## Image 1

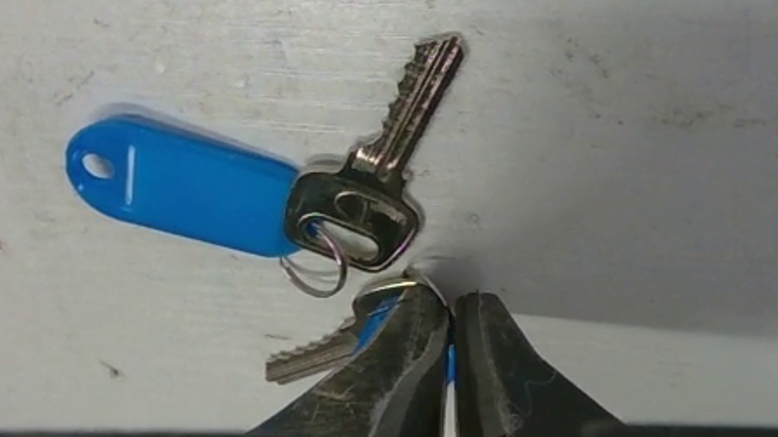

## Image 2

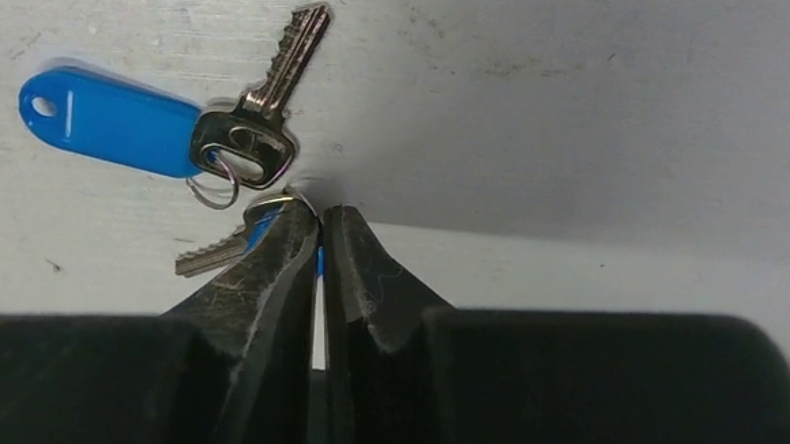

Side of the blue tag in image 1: left.
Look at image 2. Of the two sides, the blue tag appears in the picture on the left.
